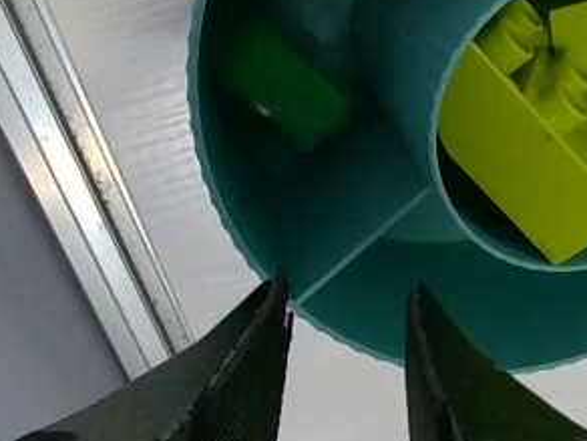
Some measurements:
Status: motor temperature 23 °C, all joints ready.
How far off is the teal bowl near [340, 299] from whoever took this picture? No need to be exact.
20 centimeters.

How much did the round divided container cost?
Can't tell from a photo

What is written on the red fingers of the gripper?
The gripper's fingers are black, not red, and no writing is visible on them.

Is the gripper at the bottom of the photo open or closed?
Open

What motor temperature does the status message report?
23 °C

